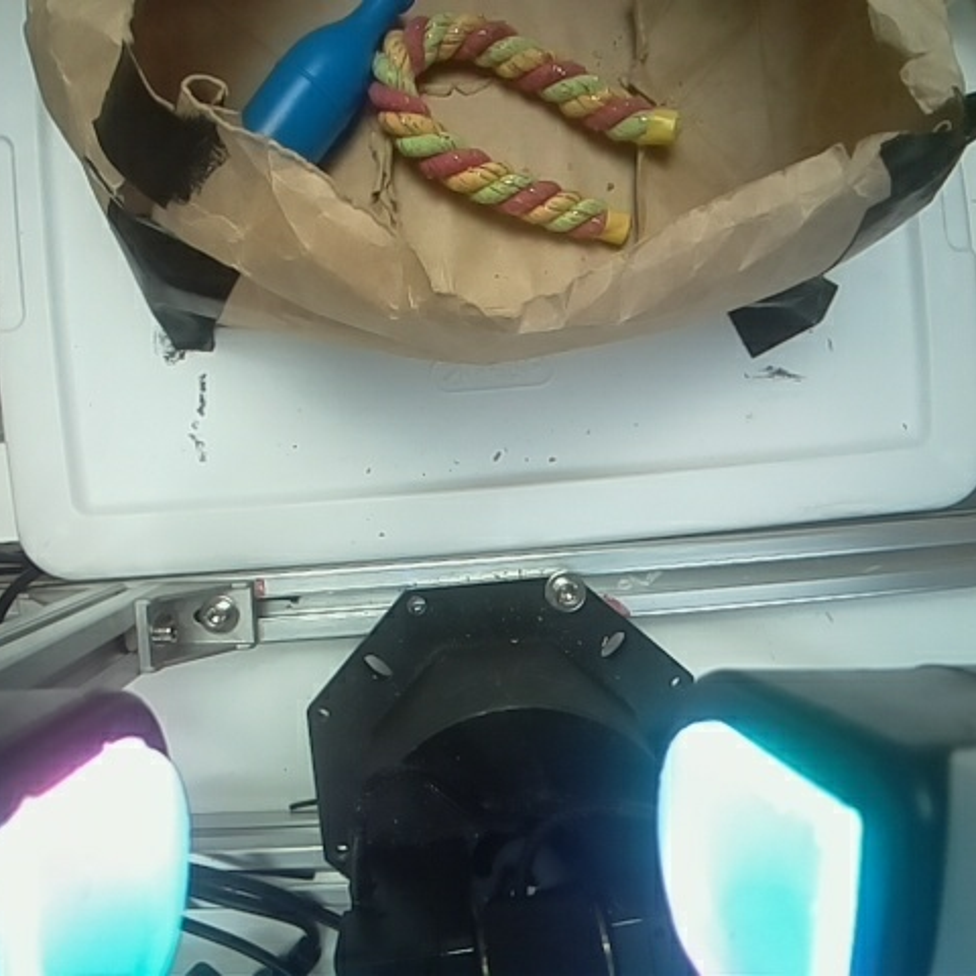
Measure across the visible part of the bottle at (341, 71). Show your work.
Actual size ≈ 3.3 cm
Edges: (294, 45), (369, 87)
Apparent size = √((369 − 294)² + (87 − 45)²) = 86 px
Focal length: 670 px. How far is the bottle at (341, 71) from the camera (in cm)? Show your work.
Distance from the camera = focal length × actual size ÷ apparent size = 670 × 3.3 ÷ 86 = 25.7 cm
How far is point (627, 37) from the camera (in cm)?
27.6
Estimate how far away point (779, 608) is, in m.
0.267
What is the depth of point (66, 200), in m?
0.288
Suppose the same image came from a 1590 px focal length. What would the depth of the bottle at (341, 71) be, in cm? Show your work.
Distance from the camera = focal length × actual size ÷ apparent size = 1590 × 3.3 ÷ 86 = 61.0 cm
